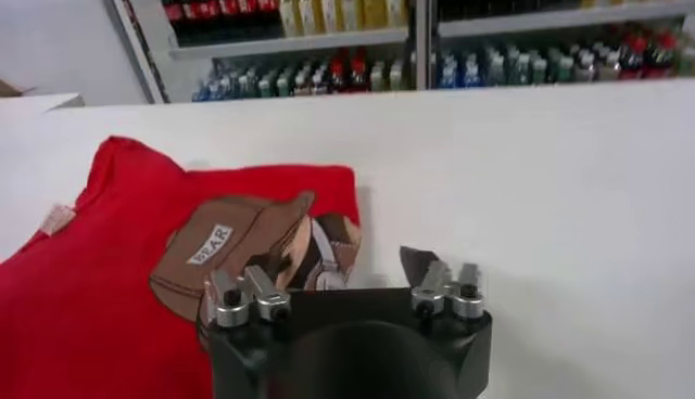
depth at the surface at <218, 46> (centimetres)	130.0
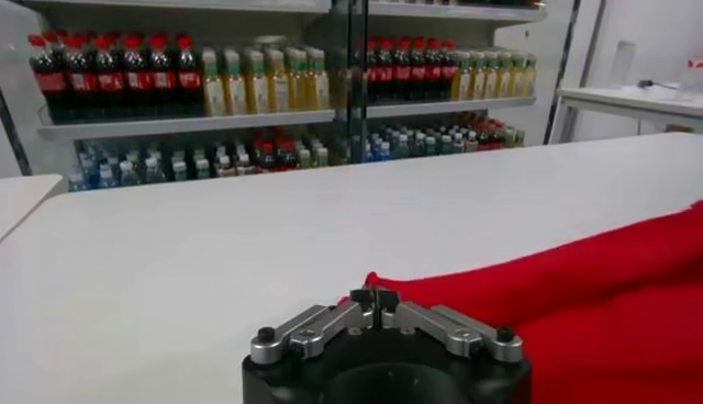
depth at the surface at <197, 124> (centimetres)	115.8
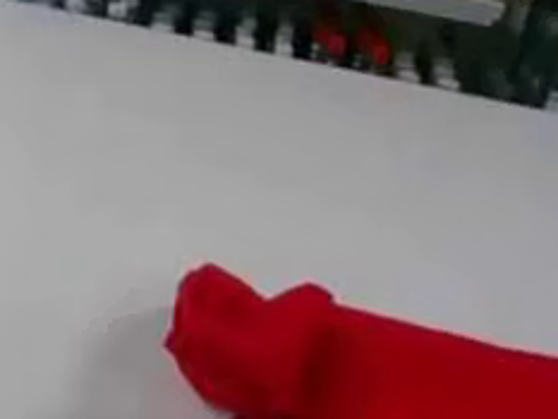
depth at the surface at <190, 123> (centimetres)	44.0
